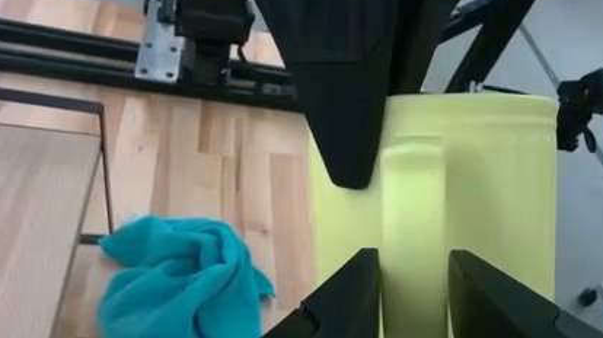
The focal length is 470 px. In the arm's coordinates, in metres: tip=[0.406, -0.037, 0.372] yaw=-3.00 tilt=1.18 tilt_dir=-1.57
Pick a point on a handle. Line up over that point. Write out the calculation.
Handle: pixel (412, 254)
Where the gripper would land: (416, 268)
Gap right in the image ≈ -0.005 m
Gap up in the image ≈ -0.004 m
Image right, in the arm's axes = (cos(yaw), sin(yaw)) = (cos(-3.00), sin(-3.00)) = (-0.990, -0.141)
Image up, in the arm's axes = (-sin(yaw), cos(yaw)) = (0.141, -0.990)
Move = gap right × image right + gap up × image up = -0.005 × (-0.990, -0.141) + (-0.004) × (0.141, -0.990) = (0.004, 0.005) m
New position = tip + move = (0.406, -0.037) + (0.004, 0.005) = (0.410, -0.032) m
Distance to move = √(0.004² + 0.005²) = 0.006 m
Lined up before moving (within 0.02 m)? 0.006 < 0.02, so yes
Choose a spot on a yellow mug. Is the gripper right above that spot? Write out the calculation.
Yellow mug: pixel (460, 191)
Where the gripper would land: (416, 268)
Gap right in the image ≈ 0.012 m
Gap up in the image ≈ 0.022 m
Image right, in the arm's axes = (cos(yaw), sin(yaw)) = (cos(-3.00), sin(-3.00)) = (-0.990, -0.141)
Image up, in the arm's axes = (-sin(yaw), cos(yaw)) = (0.141, -0.990)
Move = gap right × image right + gap up × image up = 0.012 × (-0.990, -0.141) + 0.022 × (0.141, -0.990) = (-0.009, -0.023) m
New position = tip + move = (0.406, -0.037) + (-0.009, -0.023) = (0.397, -0.060) m
Distance to move = √((-0.009)² + (-0.023)²) = 0.025 m
Lined up (within 0.02 m)? 0.025 ≥ 0.02, so no
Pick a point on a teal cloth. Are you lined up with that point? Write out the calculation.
Teal cloth: pixel (179, 311)
Where the gripper would land: (416, 268)
Gap right in the image ≈ -0.081 m
Gap up in the image ≈ 0.142 m (as if seen from straight overhead; perspective puts the point's pixel below the landing spot)
Image right, in the arm's axes = (cos(yaw), sin(yaw)) = (cos(-3.00), sin(-3.00)) = (-0.990, -0.141)
Image up, in the arm's axes = (-sin(yaw), cos(yaw)) = (0.141, -0.990)
Move = gap right × image right + gap up × image up = -0.081 × (-0.990, -0.141) + 0.142 × (0.141, -0.990) = (0.100, -0.129) m
New position = tip + move = (0.406, -0.037) + (0.100, -0.129) = (0.506, -0.166) m
Distance to move = √(0.100² + (-0.129)²) = 0.163 m
Lined up (within 0.02 m)? 0.163 ≥ 0.02, so no
